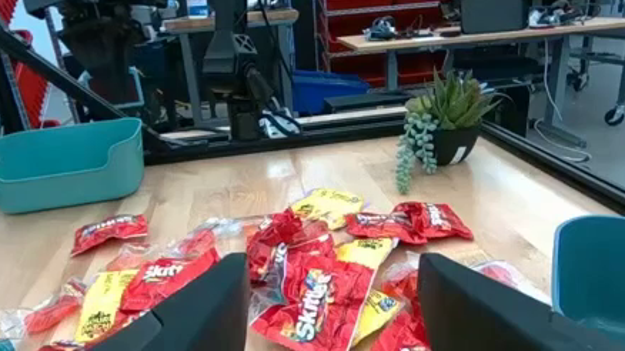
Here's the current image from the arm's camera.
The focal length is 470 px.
Input: Is it the red candy packet at column 123, row 227 or the yellow packet at column 104, row 293 that's closer to the gripper fingers?
Output: I'd say the yellow packet.
